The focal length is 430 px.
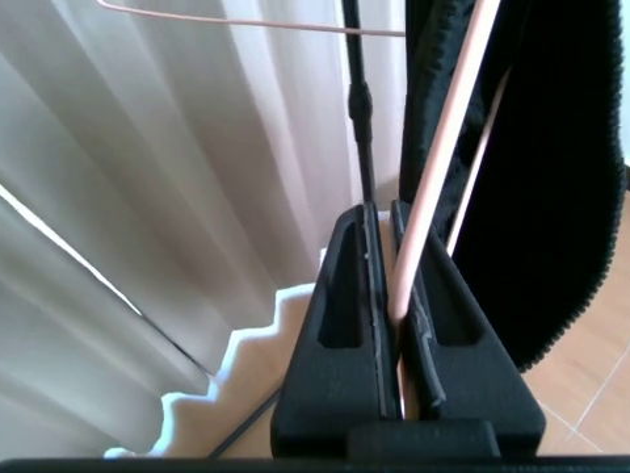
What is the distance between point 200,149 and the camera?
762 millimetres

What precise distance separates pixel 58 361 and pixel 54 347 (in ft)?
0.14

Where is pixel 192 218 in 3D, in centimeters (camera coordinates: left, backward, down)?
(23.7, -84.6, -3.5)

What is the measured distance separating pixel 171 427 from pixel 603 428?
1.09 meters

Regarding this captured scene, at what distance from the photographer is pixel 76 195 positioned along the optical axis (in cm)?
65.5

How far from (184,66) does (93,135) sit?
164mm

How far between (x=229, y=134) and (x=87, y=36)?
280 mm

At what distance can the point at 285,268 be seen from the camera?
1.18m

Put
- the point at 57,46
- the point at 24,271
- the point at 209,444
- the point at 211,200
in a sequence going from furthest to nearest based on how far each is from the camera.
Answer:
the point at 209,444, the point at 211,200, the point at 24,271, the point at 57,46

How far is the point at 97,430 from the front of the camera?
1038mm

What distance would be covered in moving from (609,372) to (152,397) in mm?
1167

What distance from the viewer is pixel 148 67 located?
0.62 meters

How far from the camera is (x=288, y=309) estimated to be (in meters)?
1.32

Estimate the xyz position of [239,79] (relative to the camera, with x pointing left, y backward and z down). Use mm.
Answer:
(126, -724, -263)

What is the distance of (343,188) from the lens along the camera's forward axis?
44.48 inches

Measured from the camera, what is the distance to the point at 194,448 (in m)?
1.12

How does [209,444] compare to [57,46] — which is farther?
[209,444]

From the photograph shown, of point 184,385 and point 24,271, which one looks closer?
point 24,271

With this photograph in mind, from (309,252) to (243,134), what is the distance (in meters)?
0.47

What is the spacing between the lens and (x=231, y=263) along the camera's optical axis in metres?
1.01

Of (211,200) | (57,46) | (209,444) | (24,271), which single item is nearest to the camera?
(57,46)

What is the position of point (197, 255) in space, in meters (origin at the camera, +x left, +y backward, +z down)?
(0.248, -0.923, 0.040)

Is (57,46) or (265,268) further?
(265,268)
